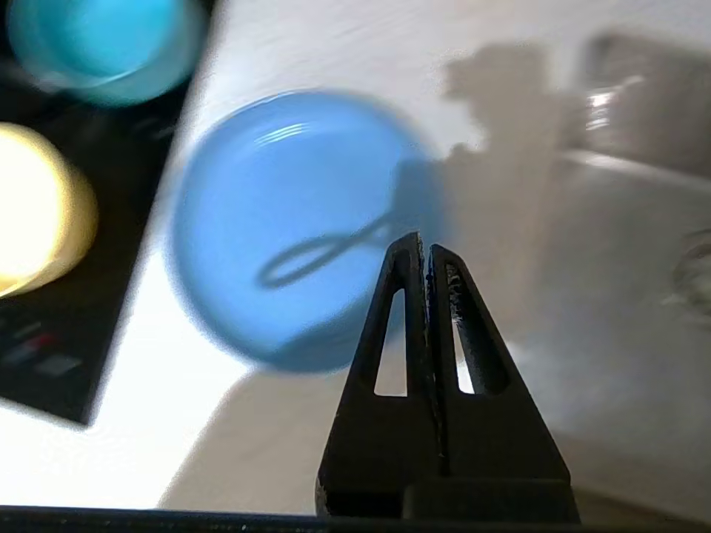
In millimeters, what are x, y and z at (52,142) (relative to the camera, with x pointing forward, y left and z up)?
(382, 233, 96)

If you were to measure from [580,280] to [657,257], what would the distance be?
0.196ft

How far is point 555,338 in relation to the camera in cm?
34.2

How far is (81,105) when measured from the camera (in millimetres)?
381

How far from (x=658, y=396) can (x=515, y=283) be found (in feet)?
0.428

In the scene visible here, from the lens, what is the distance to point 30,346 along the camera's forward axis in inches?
14.70

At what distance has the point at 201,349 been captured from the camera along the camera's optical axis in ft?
1.189

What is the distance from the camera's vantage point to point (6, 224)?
1.169 feet

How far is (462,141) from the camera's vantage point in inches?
14.14

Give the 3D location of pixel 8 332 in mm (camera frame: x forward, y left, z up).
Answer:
(375, 264, -50)

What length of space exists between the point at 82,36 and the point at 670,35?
1.419ft

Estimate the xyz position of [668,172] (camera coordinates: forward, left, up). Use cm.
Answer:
(35.5, -23.7, 7.1)

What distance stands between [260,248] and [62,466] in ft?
0.730

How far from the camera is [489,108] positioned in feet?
1.181

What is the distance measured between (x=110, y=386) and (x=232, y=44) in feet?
0.906

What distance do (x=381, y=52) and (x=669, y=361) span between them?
0.312m

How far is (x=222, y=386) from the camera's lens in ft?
1.176

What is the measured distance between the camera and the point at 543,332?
0.343m
